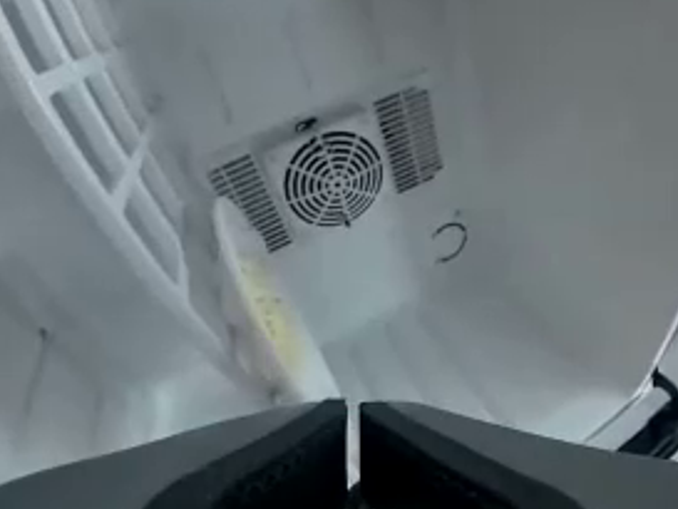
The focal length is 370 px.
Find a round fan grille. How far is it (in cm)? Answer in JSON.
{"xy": [331, 175], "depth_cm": 28.7}
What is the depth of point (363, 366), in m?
0.35
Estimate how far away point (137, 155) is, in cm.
12.1
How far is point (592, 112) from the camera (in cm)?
19.4
